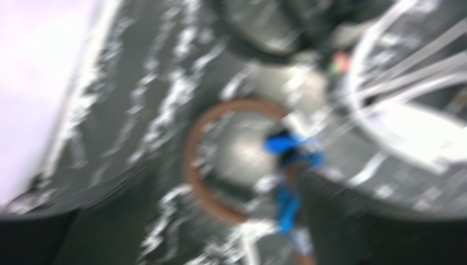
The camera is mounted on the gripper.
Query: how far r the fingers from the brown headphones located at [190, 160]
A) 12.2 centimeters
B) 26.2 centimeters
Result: A
